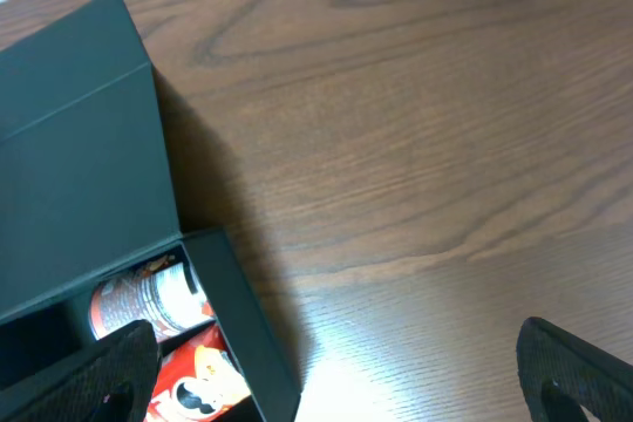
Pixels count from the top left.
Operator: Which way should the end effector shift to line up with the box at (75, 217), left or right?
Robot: left
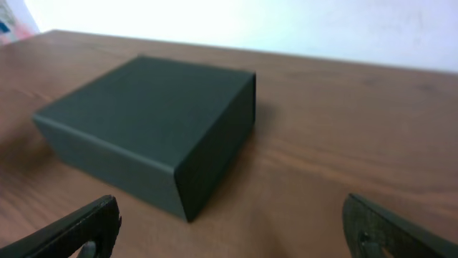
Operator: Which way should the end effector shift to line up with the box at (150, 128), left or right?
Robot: left
